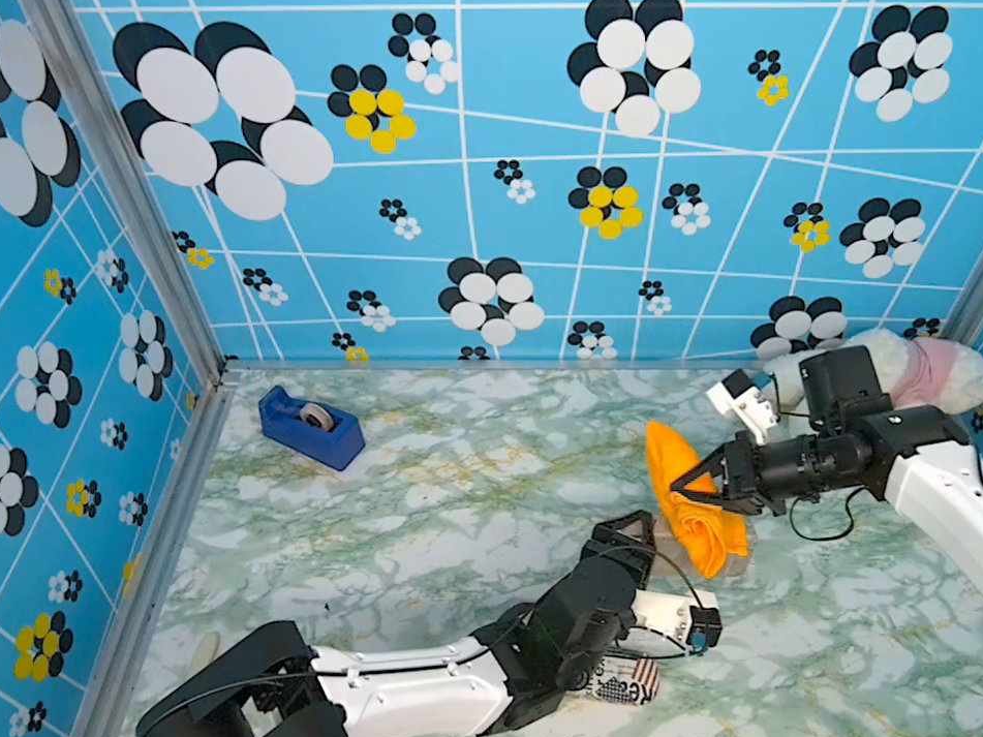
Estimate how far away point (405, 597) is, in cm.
97.1
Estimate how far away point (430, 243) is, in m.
1.11
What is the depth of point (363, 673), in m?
0.51
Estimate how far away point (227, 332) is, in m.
1.23
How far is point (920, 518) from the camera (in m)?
0.59
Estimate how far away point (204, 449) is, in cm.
115.4
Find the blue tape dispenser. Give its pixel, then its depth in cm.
(330, 437), 107.1 cm
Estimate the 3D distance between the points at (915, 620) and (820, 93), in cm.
66.0
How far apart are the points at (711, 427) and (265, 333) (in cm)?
72.3
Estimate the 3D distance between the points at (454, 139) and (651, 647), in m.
0.69
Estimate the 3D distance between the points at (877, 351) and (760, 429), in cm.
43.6
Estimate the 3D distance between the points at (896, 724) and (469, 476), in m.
0.61
